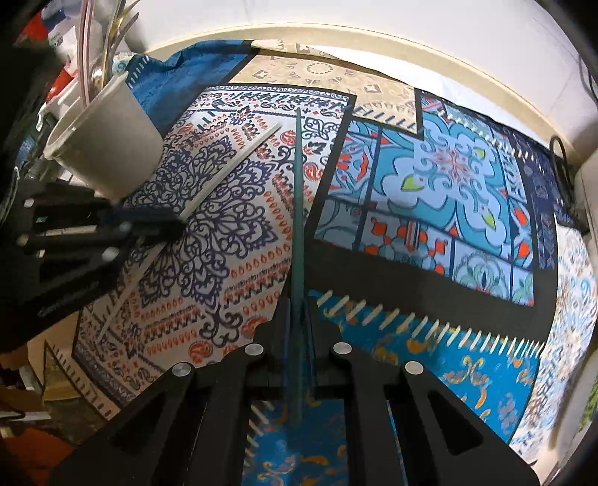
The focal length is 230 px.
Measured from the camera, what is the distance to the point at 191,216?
0.507 ft

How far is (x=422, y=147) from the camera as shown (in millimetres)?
156

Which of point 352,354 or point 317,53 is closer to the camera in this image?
point 352,354

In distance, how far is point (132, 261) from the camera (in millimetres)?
149

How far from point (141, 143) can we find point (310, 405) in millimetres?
227

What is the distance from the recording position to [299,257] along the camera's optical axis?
0.13 metres

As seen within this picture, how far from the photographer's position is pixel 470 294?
0.12m

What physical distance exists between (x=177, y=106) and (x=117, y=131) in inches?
4.62

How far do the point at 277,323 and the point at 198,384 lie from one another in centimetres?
4.0

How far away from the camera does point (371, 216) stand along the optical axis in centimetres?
14.1

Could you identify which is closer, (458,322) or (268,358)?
(268,358)

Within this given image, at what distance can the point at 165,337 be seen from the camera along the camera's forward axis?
128 mm

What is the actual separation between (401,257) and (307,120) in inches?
5.25

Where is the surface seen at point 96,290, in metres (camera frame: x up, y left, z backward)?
(-0.018, 0.081, -0.069)

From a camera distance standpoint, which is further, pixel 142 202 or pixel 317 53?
pixel 317 53

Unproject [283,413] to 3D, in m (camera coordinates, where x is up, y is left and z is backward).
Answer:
(-0.096, 0.005, -0.109)

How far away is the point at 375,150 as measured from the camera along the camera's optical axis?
157 mm
